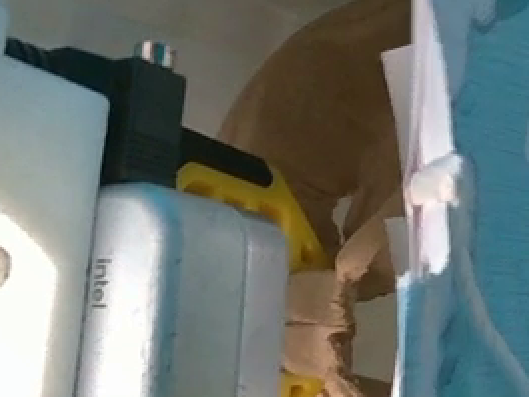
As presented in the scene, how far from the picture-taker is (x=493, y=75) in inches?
4.35

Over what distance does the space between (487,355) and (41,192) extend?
6.1cm

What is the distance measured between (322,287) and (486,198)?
70 millimetres

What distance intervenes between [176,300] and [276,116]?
0.16 m

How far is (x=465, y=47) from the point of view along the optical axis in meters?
0.11

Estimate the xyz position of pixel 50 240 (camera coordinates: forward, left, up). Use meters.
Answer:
(0.083, 0.021, -0.004)

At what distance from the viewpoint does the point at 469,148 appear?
0.342 feet

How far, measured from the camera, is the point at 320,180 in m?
0.24

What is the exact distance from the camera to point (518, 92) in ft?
0.38

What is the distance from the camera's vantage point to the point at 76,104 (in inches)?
3.45

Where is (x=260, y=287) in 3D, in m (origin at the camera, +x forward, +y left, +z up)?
(0.095, 0.000, -0.011)

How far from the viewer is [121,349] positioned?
0.269 ft

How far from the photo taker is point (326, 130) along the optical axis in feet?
0.79

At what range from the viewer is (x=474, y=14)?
0.11 m

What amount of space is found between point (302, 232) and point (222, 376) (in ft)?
0.33

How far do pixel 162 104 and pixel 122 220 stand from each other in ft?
0.06

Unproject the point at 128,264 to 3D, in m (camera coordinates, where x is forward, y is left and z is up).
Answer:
(0.083, 0.014, -0.007)
